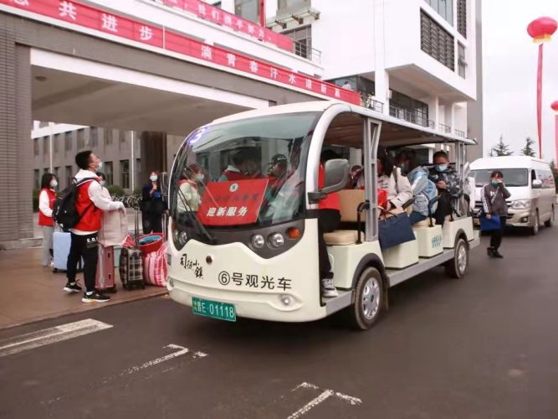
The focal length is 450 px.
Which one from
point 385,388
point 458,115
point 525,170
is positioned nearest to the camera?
point 385,388

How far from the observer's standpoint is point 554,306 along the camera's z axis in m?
5.53

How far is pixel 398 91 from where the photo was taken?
96.3 feet

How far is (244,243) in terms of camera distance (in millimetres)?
3867

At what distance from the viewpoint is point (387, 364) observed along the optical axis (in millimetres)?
3766

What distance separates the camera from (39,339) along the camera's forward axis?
178 inches

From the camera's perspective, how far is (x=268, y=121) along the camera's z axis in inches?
171

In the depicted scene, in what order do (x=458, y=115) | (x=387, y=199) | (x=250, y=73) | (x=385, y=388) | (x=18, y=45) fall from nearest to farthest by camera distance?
(x=385, y=388), (x=387, y=199), (x=18, y=45), (x=250, y=73), (x=458, y=115)

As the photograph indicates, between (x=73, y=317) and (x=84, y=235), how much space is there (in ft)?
3.26

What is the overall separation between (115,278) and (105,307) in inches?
53.8

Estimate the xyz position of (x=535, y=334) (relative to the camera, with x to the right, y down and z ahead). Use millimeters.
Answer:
(2516, 1226, 4490)

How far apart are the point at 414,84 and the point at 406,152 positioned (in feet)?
77.3

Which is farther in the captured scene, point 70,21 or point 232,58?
point 232,58

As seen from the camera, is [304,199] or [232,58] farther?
[232,58]

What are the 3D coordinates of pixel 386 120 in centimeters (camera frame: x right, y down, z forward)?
(117, -98, 499)

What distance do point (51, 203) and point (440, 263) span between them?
6.53 meters

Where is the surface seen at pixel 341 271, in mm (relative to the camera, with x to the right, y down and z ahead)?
(589, 578, 4265)

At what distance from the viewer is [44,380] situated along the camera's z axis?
355 cm

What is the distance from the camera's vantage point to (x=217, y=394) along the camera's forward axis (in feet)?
10.6

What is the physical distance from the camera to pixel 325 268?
3.99 meters

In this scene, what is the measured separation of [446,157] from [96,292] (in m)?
5.61

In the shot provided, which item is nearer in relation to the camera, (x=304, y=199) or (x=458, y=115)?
(x=304, y=199)

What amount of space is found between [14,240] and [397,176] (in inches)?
335
